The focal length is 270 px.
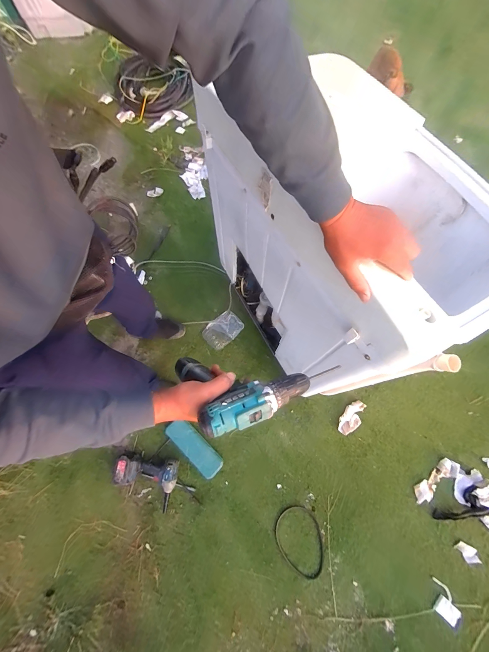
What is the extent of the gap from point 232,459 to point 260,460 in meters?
0.137

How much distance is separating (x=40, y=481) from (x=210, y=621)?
0.898 metres

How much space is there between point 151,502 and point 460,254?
4.784 ft

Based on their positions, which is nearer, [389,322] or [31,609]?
[389,322]

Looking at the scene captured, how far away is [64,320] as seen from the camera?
47.8cm

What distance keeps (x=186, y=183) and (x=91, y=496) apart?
1797 millimetres

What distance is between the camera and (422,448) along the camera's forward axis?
1.213 metres

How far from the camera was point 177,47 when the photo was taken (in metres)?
0.228

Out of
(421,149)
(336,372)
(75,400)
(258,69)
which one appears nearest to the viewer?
(258,69)

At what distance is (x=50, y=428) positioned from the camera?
339 millimetres

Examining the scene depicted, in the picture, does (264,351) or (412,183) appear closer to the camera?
(412,183)

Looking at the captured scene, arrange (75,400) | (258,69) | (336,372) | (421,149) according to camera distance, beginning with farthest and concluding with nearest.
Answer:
(421,149), (336,372), (75,400), (258,69)

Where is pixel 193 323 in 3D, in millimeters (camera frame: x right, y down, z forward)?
(-263, -13, 1373)

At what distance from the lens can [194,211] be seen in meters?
1.673

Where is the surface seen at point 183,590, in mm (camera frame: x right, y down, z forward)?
(-243, 1047, 1030)

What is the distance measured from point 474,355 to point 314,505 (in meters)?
1.079

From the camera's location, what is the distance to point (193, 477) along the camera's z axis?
1158 millimetres

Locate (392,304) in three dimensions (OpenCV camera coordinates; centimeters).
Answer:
(22.3, -3.2, 40.1)

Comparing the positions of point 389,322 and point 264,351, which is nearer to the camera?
point 389,322

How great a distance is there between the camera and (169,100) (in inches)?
76.78

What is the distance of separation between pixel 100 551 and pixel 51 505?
0.949 feet

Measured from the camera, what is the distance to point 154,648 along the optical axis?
3.232 feet

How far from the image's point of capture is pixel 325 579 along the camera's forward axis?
1.056m
